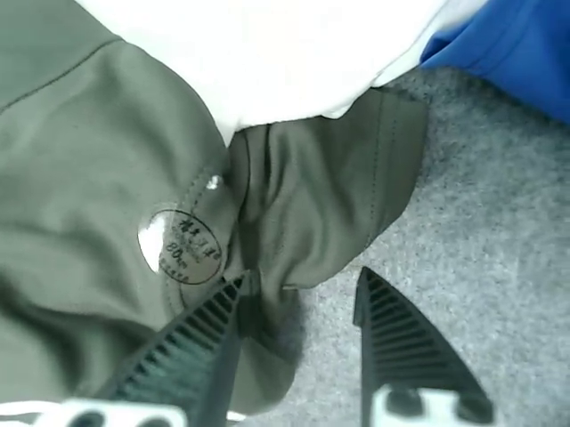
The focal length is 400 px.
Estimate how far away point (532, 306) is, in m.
0.170
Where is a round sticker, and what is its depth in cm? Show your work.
Location: (179, 245)
Edge pixels: (145, 229), (219, 265)
Span in pixels = √((219 − 145)² + (265 − 229)²) = 82 px
Physical span ≈ 2.9 cm
Depth = focal length × physical span / span in pixels = 400 × 2.9 / 82 = 14.1 cm
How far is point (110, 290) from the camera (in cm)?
14.4
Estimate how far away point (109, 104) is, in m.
0.135
